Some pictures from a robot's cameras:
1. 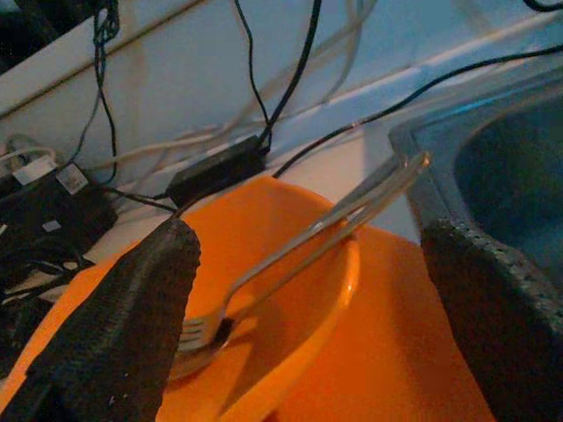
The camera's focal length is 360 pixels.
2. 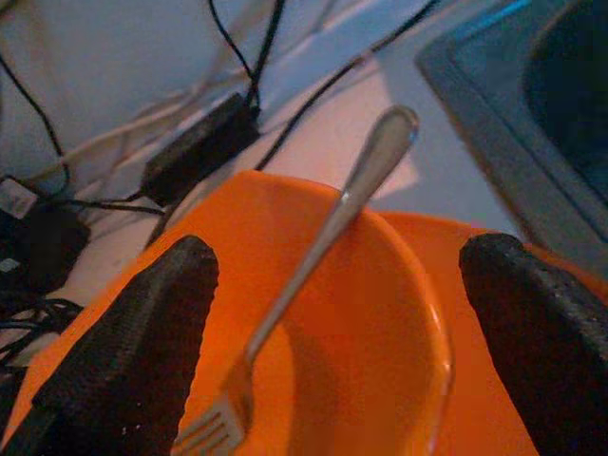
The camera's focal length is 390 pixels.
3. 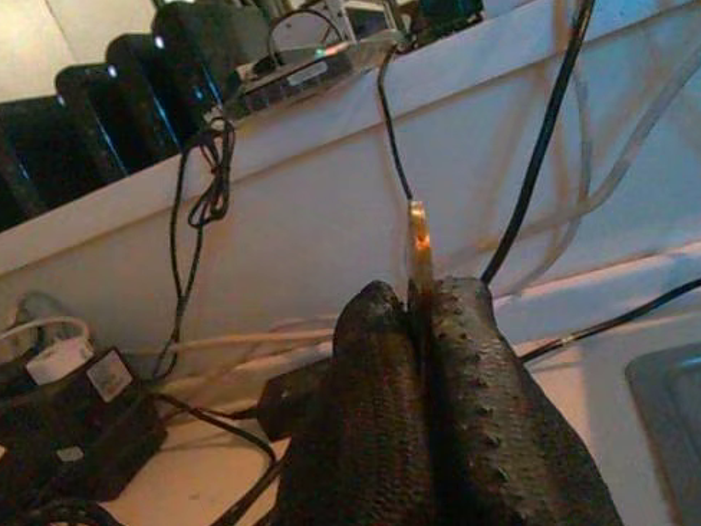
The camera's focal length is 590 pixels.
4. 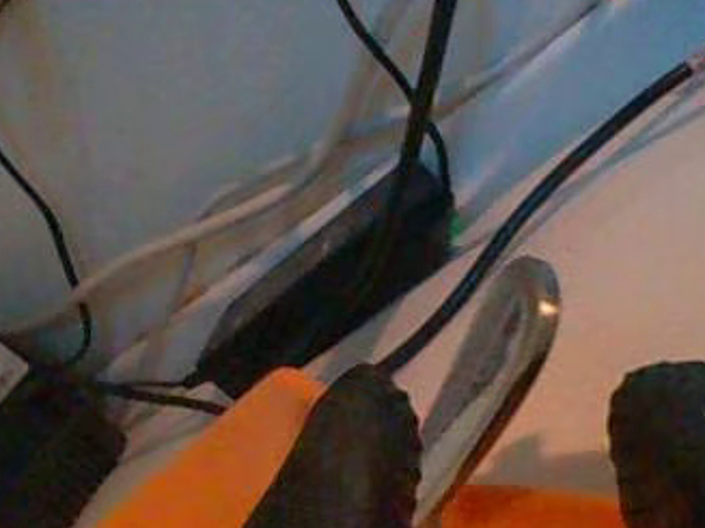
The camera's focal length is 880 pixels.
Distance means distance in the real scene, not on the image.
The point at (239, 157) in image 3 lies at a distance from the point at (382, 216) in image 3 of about 11.7 cm.
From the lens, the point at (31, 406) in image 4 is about 48.0 cm away.
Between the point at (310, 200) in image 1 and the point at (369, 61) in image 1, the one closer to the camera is the point at (310, 200) in image 1.
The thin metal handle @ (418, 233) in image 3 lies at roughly 9.9 cm from the camera.
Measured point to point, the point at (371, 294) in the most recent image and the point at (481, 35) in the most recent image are 11.2 cm apart.
